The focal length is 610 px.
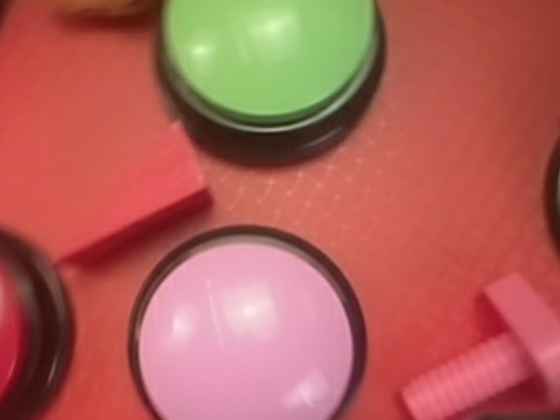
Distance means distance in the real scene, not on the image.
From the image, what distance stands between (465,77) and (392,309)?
9.5 centimetres

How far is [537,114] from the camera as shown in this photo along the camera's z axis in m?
0.246

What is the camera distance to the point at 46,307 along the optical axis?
0.210 m

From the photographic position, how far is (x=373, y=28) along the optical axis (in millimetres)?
216

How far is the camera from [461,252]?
23.4 cm

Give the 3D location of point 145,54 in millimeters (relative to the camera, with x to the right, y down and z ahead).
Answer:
(-53, -63, 246)

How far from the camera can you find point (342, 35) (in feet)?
0.695

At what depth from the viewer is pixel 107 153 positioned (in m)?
0.238

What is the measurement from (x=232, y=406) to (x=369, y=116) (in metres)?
0.123

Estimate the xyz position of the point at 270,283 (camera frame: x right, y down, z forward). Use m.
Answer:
(-0.003, 0.024, 0.198)

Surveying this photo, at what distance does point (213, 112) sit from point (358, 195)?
6.4 cm

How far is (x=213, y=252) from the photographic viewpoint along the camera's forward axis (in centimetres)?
20.2

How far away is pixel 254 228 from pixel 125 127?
0.068 m

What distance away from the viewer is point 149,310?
7.76 inches

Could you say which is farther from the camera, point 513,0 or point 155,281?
point 513,0

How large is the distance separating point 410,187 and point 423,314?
0.048 metres

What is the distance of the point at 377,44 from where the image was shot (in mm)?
222

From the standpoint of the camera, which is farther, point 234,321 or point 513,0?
point 513,0

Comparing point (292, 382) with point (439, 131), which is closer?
point (292, 382)

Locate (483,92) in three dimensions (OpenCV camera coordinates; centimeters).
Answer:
(7.9, -4.5, 24.8)

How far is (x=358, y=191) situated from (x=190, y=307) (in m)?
0.082
